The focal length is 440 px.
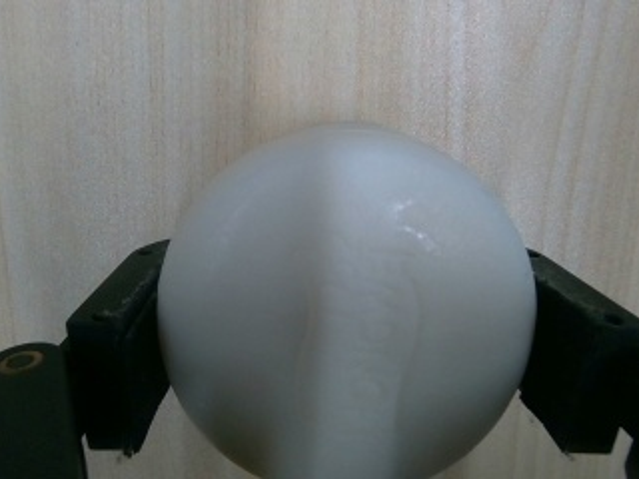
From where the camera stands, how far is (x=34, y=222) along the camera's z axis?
9.7 cm

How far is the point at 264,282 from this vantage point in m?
0.065

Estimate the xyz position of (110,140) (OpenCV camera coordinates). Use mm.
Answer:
(-47, -22, 95)

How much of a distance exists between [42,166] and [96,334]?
0.053 m

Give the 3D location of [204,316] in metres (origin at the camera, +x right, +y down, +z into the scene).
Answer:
(-0.018, 0.012, 0.067)

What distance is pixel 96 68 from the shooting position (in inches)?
3.61

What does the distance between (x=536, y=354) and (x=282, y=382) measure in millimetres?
48

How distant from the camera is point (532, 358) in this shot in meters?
0.083

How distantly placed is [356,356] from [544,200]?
6.7cm

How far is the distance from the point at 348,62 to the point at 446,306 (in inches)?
2.28

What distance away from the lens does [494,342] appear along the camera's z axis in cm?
7.1

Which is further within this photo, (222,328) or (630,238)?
(630,238)

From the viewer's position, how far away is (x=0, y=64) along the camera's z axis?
9.0 centimetres

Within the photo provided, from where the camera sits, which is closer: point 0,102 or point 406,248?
point 406,248

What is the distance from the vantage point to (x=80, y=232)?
3.88 inches

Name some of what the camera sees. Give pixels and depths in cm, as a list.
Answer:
- white ball (346, 304): 6.4 cm

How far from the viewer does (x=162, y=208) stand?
0.325 ft

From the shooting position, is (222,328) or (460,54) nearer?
(222,328)
